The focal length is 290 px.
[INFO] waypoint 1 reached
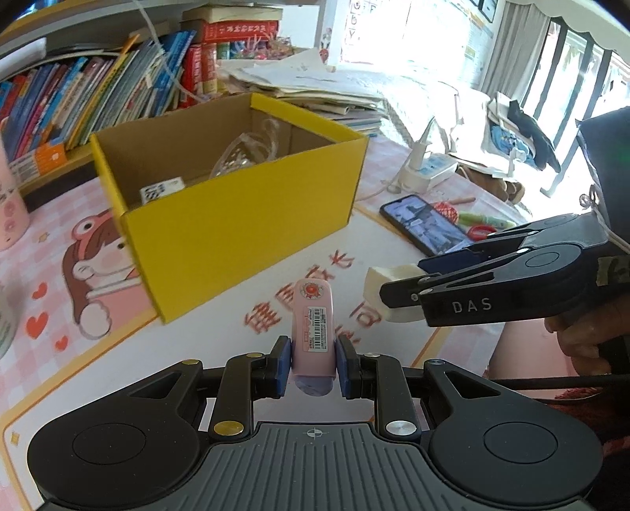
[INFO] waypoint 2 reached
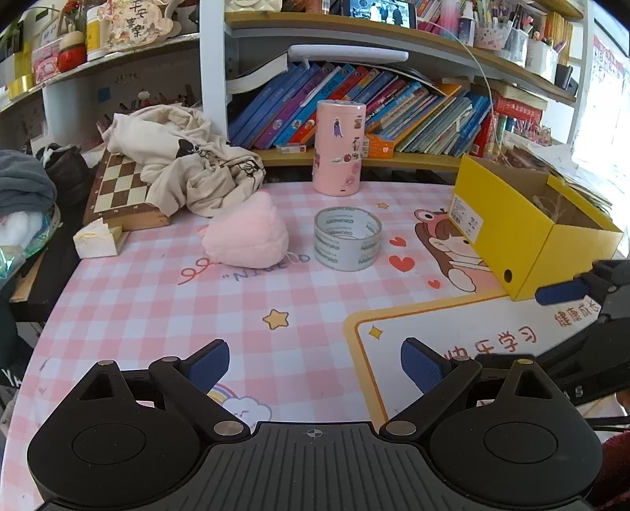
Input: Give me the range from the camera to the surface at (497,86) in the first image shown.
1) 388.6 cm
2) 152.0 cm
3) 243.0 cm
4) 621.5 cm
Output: 3) 243.0 cm
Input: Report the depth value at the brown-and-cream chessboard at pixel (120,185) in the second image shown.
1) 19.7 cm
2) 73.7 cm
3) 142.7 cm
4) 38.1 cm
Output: 4) 38.1 cm
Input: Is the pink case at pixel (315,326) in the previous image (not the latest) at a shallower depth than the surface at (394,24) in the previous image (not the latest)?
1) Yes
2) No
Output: 1) Yes
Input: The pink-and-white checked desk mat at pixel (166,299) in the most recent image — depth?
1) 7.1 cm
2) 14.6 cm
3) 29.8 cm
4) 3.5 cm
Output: 3) 29.8 cm
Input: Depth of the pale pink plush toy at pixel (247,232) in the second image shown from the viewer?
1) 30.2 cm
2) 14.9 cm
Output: 1) 30.2 cm
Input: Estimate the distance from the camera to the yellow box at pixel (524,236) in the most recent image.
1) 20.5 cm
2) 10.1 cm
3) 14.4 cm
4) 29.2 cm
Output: 4) 29.2 cm
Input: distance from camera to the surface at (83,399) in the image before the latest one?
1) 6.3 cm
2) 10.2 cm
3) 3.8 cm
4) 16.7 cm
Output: 4) 16.7 cm
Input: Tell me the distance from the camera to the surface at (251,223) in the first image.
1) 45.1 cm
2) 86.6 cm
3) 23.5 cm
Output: 3) 23.5 cm
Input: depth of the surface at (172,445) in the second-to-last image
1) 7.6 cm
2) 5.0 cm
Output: 2) 5.0 cm
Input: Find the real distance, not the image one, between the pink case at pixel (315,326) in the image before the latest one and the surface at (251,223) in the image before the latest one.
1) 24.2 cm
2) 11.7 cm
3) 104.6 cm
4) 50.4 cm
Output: 2) 11.7 cm
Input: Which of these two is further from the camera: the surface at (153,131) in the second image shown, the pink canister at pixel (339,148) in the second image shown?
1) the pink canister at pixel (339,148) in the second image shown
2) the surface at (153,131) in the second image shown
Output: 1) the pink canister at pixel (339,148) in the second image shown
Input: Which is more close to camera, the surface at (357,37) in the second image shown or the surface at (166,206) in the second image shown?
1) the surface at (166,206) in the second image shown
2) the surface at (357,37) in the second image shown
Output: 1) the surface at (166,206) in the second image shown
